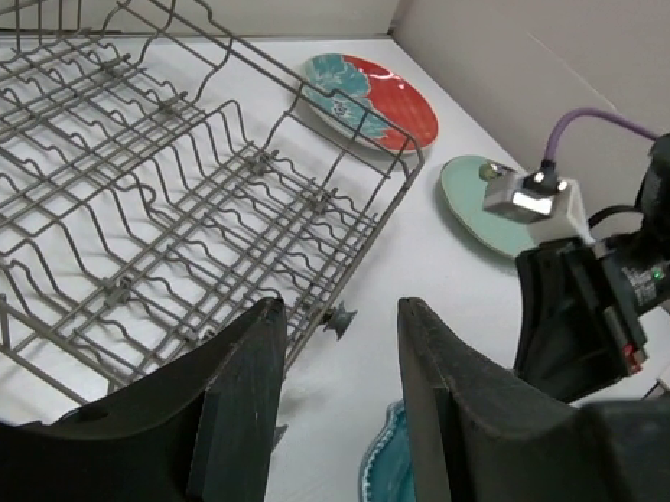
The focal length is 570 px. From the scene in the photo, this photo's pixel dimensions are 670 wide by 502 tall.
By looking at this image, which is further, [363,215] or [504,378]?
[363,215]

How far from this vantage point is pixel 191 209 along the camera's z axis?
566mm

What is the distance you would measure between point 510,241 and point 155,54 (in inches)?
20.15

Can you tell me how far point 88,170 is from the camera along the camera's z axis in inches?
21.49

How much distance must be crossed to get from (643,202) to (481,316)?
27.2cm

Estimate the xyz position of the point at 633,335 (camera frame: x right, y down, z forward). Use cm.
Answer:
(19.9, 5.6, 36.6)

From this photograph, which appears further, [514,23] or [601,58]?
[514,23]

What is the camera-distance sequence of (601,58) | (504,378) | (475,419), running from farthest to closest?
(601,58) → (504,378) → (475,419)

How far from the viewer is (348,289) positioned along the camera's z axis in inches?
23.07

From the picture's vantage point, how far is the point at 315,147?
0.71 meters

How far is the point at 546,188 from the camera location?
0.39 metres

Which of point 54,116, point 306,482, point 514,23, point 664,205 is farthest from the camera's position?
point 514,23

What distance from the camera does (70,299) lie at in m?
0.46

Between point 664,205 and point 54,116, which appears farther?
point 54,116

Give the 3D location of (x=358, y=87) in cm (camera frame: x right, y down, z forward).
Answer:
(3.6, -24.2, 83.1)

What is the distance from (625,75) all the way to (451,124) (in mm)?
261

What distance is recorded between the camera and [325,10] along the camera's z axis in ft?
3.03

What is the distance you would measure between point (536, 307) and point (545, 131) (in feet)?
1.94

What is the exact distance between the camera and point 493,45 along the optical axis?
0.93 meters

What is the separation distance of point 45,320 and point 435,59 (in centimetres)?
81.3

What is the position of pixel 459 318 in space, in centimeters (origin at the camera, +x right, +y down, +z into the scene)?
(13.8, 7.4, 61.9)

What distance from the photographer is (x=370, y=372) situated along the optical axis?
0.53 metres

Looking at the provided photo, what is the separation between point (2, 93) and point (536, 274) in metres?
0.53
